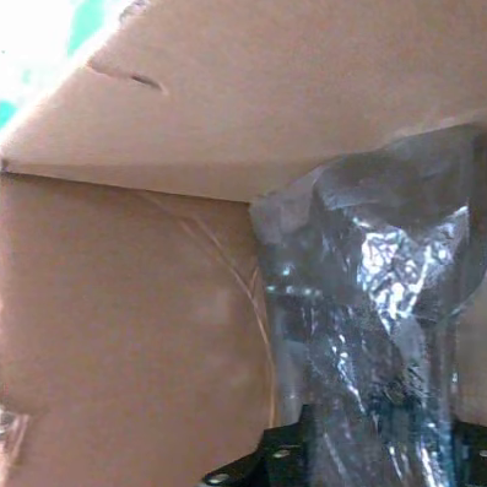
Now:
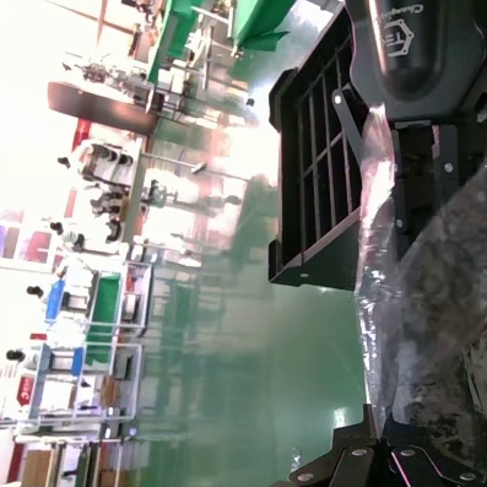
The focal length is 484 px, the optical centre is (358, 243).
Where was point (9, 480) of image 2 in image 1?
out of view
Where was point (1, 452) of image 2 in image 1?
out of view
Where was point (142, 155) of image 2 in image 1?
out of view
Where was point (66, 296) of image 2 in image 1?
out of view
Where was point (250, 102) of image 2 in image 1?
out of view
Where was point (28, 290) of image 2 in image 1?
out of view
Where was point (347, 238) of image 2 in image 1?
out of view
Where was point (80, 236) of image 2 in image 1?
out of view
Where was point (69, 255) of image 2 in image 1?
out of view
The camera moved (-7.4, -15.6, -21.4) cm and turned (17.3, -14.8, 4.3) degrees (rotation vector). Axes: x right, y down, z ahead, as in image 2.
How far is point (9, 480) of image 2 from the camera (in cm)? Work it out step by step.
Same point in image 1: out of view, so can't triangulate
Depth by eye: about 572.5 cm
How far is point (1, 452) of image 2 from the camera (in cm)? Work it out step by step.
Same point in image 1: out of view, so can't triangulate
Depth by eye: about 577.8 cm
